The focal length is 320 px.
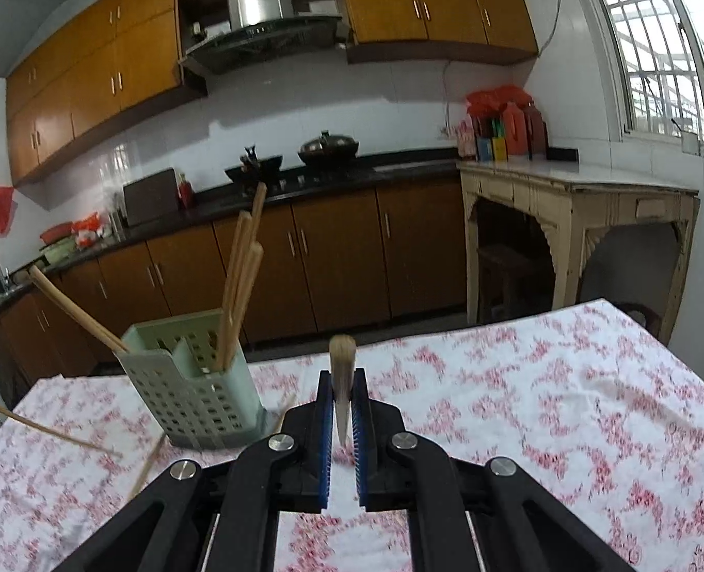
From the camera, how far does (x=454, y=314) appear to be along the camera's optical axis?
5.364ft

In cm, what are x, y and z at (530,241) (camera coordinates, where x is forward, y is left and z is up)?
(126.3, -80.0, 20.7)

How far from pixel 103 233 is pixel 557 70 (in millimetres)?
3016

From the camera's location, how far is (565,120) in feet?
4.30

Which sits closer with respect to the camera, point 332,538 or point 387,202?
point 332,538

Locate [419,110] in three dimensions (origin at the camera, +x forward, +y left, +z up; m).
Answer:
(1.714, -0.420, 1.076)

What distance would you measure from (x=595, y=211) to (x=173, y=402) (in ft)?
3.04

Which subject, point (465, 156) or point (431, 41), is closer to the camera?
point (431, 41)

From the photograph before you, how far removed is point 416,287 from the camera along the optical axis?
155.1 centimetres

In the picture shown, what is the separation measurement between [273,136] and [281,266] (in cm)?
85.1

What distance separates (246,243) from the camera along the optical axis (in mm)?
192

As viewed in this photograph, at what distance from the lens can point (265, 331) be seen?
5.173 ft

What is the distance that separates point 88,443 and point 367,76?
2.04 meters

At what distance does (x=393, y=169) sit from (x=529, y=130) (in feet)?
2.80

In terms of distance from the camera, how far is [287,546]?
19.4 cm

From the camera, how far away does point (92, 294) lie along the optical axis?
1.37 meters

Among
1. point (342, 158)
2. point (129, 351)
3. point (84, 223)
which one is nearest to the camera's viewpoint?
point (129, 351)

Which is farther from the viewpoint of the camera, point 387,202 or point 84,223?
point 84,223

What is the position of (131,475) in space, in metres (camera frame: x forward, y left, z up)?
(0.256, 0.258, -0.220)

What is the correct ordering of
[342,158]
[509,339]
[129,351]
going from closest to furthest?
[129,351], [509,339], [342,158]

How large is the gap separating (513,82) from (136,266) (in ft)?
8.43

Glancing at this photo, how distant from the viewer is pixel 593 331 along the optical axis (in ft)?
1.29

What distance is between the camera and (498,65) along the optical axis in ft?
5.25
